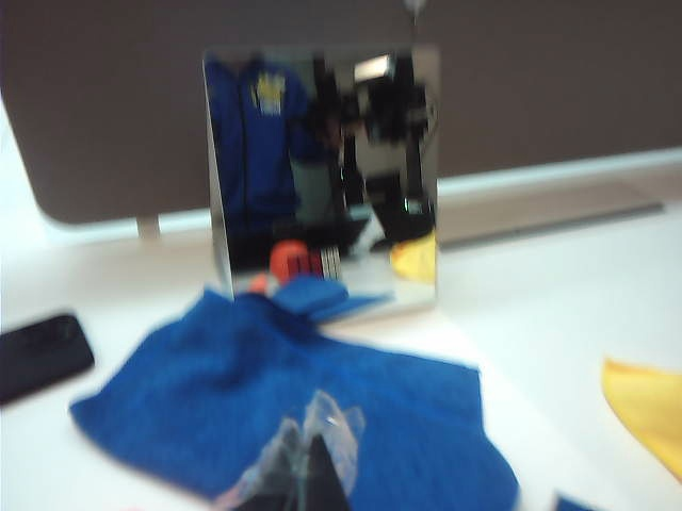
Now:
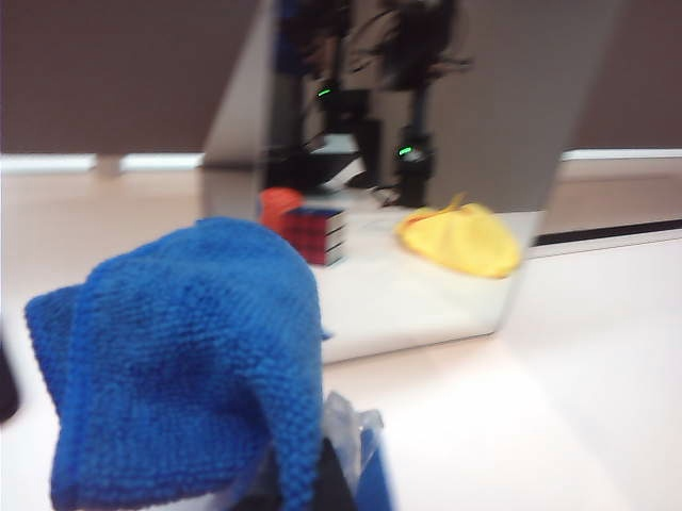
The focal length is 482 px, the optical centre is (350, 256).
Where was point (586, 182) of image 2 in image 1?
[537, 197]
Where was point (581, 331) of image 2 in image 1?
[510, 298]
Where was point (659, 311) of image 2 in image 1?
[586, 280]
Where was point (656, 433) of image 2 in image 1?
[565, 360]
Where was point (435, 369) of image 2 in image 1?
[383, 329]
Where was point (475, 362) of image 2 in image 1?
[416, 322]
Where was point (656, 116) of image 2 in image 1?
[592, 136]
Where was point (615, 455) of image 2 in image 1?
[524, 374]
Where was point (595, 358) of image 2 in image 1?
[519, 314]
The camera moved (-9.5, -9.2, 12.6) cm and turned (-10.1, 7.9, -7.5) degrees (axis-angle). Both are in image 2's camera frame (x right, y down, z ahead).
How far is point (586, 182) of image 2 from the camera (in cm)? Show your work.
Same point in image 1: (537, 197)
Lens distortion: small
With the camera's turn undone = (537, 197) rotated by (10.1, -7.9, 7.5) degrees = (480, 134)
Disparity in x = 480 − 586 = -106 px
Pixels from centre = 480 − 350 = 130 px
Depth = (focal length × move right − pixels from centre × move ahead) ÷ disparity = (482 × (-9.5) − 130 × 12.6) ÷ (-106) = (-4579 − 1638) ÷ (-106) = -6217 ÷ (-106) = 58.7 cm
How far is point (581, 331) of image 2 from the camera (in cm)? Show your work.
Same point in image 1: (510, 298)
Lens distortion: small
With the camera's turn undone = (510, 298) rotated by (10.1, -7.9, 7.5) degrees = (438, 228)
Disparity in x = 438 − 581 = -143 px
Pixels from centre = 438 − 350 = 88 px
Depth = (focal length × move right − pixels from centre × move ahead) ÷ disparity = (482 × (-9.5) − 88 × 12.6) ÷ (-143) = (-4579 − 1108.8) ÷ (-143) = -5687.8 ÷ (-143) = 39.8 cm
